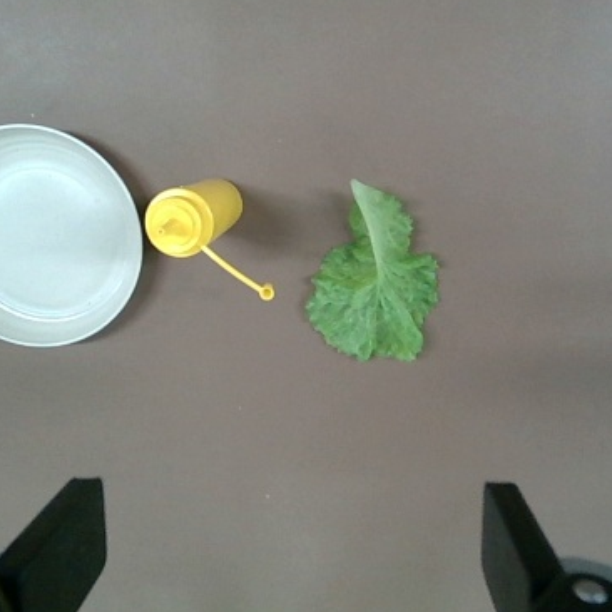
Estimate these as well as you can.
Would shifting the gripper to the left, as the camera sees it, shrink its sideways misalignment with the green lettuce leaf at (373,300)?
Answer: no
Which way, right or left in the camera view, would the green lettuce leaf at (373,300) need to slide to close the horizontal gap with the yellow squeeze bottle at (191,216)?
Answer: left
